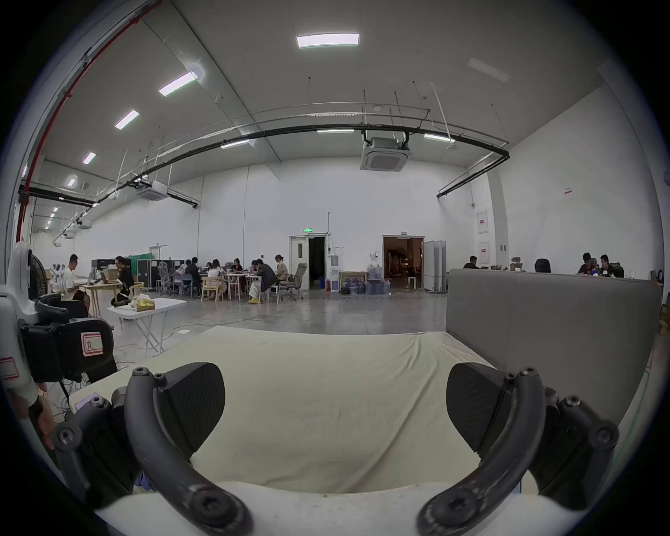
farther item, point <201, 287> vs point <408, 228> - Point <408, 228>.
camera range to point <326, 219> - 742 cm.
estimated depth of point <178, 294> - 548 cm.
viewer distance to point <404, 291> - 712 cm.
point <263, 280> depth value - 492 cm.
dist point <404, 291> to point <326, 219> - 400 cm.
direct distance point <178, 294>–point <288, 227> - 484 cm.
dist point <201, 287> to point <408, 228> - 754 cm.
